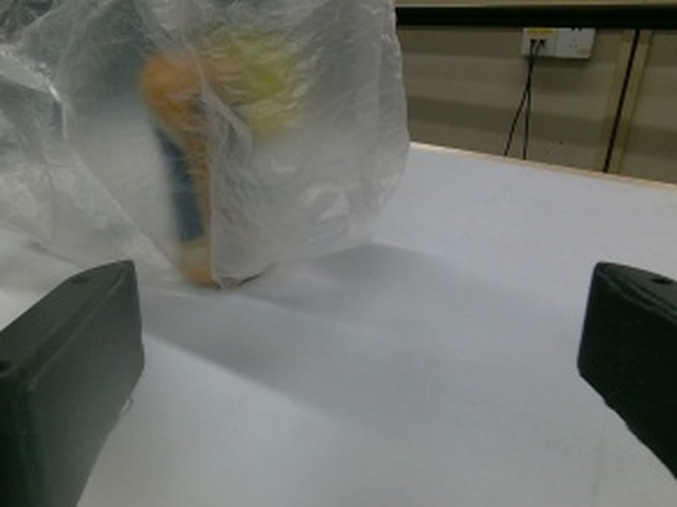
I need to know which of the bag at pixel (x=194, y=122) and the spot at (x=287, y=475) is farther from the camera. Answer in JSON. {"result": "bag at pixel (x=194, y=122)"}
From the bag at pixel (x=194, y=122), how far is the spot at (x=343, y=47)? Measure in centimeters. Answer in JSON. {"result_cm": 8.6}
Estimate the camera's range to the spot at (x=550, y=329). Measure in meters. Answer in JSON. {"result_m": 0.275}
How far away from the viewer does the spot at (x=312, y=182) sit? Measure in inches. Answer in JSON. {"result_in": 11.2}
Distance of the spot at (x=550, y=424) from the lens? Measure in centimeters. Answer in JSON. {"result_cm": 22.1}
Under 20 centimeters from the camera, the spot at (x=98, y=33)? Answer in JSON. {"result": false}
